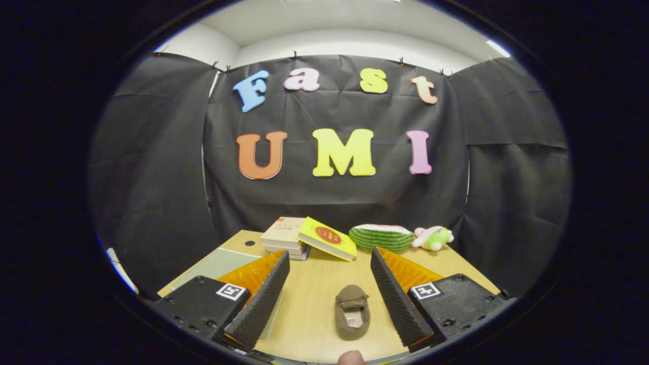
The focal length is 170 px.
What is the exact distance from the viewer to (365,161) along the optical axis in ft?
2.94

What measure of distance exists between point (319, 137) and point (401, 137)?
47.4cm

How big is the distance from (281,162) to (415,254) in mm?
881

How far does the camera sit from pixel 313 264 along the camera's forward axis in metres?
0.60

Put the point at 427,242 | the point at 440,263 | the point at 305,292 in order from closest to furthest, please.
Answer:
the point at 305,292 < the point at 440,263 < the point at 427,242

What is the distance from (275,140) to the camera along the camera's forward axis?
0.90 meters

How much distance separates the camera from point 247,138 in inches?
35.45

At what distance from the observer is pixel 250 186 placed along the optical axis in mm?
942

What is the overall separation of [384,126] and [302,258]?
88.1 centimetres

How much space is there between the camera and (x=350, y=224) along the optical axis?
952mm

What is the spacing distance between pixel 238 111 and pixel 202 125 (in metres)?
0.31

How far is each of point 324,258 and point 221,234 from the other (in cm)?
85.8

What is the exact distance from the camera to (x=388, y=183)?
2.967 feet

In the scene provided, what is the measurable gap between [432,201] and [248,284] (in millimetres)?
1080

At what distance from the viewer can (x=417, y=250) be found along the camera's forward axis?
2.146ft

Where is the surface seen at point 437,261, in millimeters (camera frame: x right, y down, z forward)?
(444, 346, 521)

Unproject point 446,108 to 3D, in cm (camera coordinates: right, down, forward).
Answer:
(78.6, -62.6, 78.2)

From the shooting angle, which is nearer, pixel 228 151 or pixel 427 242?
pixel 427 242

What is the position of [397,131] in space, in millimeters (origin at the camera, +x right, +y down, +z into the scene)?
(390, -382, 854)

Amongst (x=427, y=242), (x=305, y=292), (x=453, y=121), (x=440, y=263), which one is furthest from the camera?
(x=453, y=121)

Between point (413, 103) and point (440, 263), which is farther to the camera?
point (413, 103)

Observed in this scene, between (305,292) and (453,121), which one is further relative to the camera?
(453,121)

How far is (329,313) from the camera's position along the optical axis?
1.097 ft
